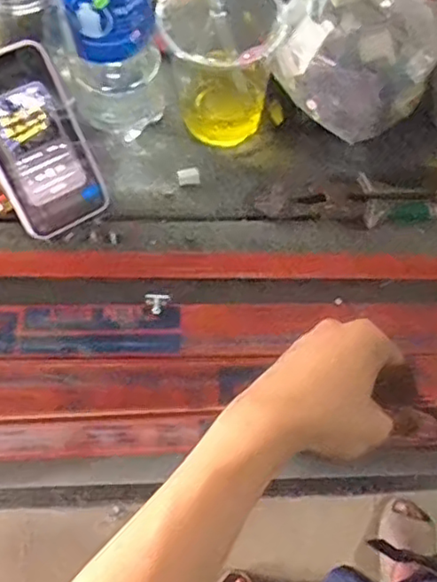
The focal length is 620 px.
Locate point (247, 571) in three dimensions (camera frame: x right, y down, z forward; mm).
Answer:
(68, 648, 1457)

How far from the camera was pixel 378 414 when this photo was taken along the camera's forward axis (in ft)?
1.318

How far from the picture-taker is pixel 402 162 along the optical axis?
0.648 meters

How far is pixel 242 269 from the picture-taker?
1.865 ft

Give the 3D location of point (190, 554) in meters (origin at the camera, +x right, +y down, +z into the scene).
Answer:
(-0.014, 0.136, 0.328)

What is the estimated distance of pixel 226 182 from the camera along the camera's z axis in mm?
634

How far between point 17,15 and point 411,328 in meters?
0.448

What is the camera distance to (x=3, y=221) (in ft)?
1.975

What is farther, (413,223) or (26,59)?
(413,223)

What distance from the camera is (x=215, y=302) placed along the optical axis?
56.2 cm

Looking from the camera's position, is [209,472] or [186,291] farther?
[186,291]

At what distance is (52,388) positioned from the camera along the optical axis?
526 millimetres

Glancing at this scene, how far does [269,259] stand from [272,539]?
1.136 m

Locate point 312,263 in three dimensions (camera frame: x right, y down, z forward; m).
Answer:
(0.088, -0.026, 0.576)

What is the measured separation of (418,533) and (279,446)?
1.326 m

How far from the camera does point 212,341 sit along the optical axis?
547 millimetres

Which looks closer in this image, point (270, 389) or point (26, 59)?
point (270, 389)

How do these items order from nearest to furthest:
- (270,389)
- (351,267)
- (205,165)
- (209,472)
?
1. (209,472)
2. (270,389)
3. (351,267)
4. (205,165)

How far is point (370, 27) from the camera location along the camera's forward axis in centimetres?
53.5

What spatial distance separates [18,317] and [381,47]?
0.398 meters

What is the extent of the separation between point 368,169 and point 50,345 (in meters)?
0.367

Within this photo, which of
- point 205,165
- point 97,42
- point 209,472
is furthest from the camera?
point 205,165

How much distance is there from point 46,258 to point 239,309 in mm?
183
